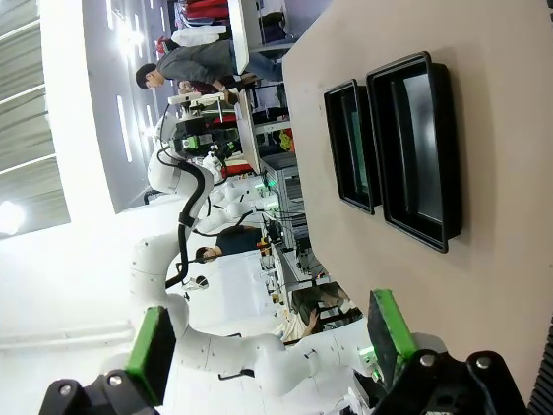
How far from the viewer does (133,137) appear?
530.5 centimetres

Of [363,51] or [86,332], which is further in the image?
[86,332]

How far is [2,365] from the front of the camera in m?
3.958

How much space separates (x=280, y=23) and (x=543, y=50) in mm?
4233

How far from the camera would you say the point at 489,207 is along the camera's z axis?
27.7 centimetres

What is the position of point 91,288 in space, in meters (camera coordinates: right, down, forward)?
(-2.573, 1.108, 4.385)

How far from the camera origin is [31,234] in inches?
160.75

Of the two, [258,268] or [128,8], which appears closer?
[258,268]

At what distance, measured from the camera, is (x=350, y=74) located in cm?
51.8

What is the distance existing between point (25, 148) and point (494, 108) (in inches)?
201.31

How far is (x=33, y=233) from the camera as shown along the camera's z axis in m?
4.087

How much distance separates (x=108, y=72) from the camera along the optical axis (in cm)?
449.4

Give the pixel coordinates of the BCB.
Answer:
[359, 145]

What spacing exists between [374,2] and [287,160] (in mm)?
2537

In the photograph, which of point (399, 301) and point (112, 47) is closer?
point (399, 301)

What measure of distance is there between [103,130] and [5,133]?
4.902 ft

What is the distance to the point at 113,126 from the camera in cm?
455.9

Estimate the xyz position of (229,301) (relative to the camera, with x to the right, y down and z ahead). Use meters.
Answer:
(-0.365, 0.728, 2.684)
